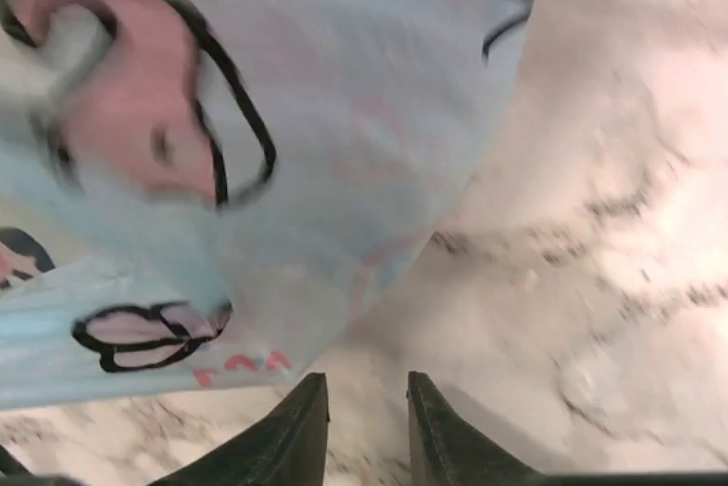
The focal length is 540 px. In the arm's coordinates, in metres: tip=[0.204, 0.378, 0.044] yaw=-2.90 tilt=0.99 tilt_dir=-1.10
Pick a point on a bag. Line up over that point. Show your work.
Bag: at (290, 149)
Spot straight below the gripper: (397, 383)
Gap right in the image: about 0.005 m (as if seen from straight overhead; perspective puts the point's pixel left of the landing spot)
Gap up in the image: about 0.047 m
Image right, in the arm's axes = (cos(yaw), sin(yaw)) = (cos(-2.90), sin(-2.90)) = (-0.971, -0.239)
Image up, in the arm's axes = (-sin(yaw), cos(yaw)) = (0.239, -0.971)
Move = gap right * image right + gap up * image up = 0.005 * (-0.971, -0.239) + 0.047 * (0.239, -0.971) = (0.006, -0.047) m
Target = tip + move = (0.204, 0.378) + (0.006, -0.047) = (0.210, 0.331) m
Length of the move = sqrt(0.006^2 + (-0.047)^2) = 0.047 m
Already lined up (within 0.02 m)? 0.047 >= 0.02, so no
